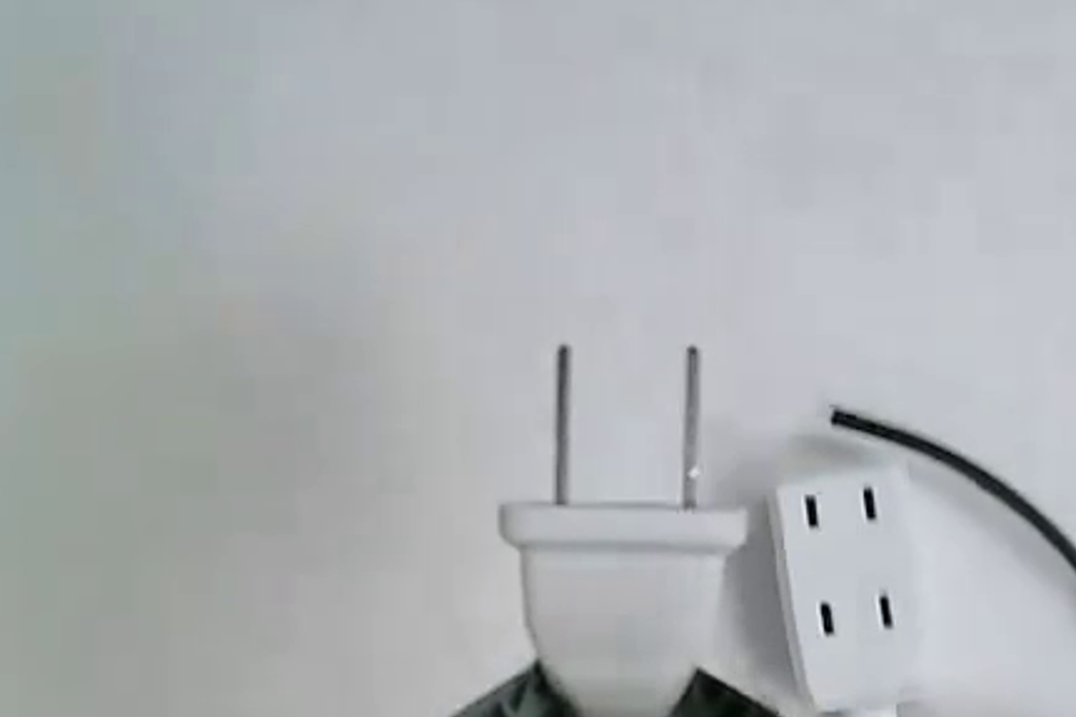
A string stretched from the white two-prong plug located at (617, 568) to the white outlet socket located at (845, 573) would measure 13.7 centimetres.
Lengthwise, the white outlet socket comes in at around 5.3 centimetres.
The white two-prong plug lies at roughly 12.0 centimetres from the camera.
